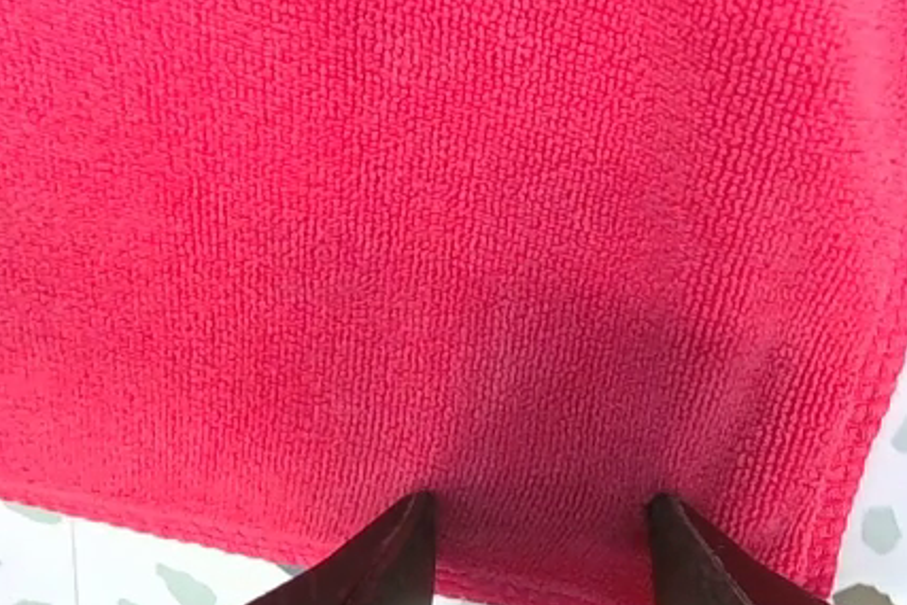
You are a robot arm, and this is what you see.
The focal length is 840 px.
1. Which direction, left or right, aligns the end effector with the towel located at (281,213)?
Confirmed: left.
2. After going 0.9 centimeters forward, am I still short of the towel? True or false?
true
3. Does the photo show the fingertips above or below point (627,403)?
In the photo, the fingertips are below point (627,403).
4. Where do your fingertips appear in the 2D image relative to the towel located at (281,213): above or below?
The fingertips appear below the towel located at (281,213) in the 2D image.
